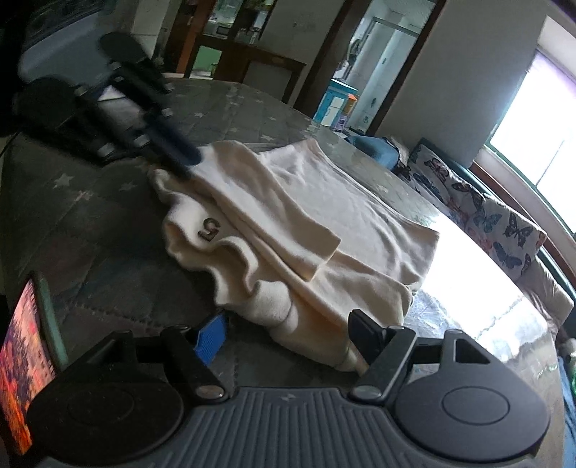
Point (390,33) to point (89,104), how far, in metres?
~4.612m
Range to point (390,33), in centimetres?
~290.7cm
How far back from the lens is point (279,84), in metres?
~2.302m
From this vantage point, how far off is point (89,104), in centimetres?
~12.1cm
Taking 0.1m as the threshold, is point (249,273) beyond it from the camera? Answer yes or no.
yes
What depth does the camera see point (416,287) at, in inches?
~10.1in
